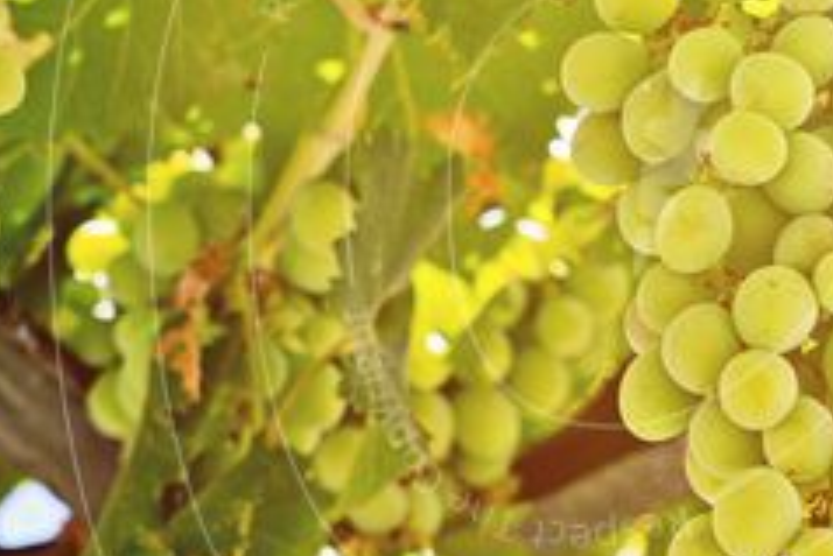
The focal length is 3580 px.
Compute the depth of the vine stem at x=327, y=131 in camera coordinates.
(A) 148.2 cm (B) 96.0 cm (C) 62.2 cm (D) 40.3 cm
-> B
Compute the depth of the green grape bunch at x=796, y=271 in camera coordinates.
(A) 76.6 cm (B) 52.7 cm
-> A
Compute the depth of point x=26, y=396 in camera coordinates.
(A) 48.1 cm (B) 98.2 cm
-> B
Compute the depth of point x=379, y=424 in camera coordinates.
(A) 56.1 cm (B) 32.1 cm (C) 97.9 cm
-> C
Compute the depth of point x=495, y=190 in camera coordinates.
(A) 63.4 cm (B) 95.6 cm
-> B
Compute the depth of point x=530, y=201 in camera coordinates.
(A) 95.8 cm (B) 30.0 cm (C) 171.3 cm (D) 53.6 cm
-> A
